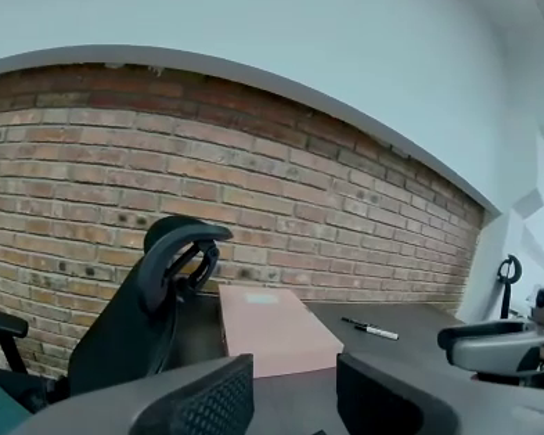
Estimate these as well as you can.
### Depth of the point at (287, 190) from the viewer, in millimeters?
690 mm

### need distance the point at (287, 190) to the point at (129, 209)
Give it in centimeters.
48.8 cm

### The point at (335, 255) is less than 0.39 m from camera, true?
nope

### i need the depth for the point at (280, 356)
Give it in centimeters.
31.9 cm

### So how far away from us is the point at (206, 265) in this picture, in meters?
0.414 m

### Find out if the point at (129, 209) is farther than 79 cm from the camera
nope

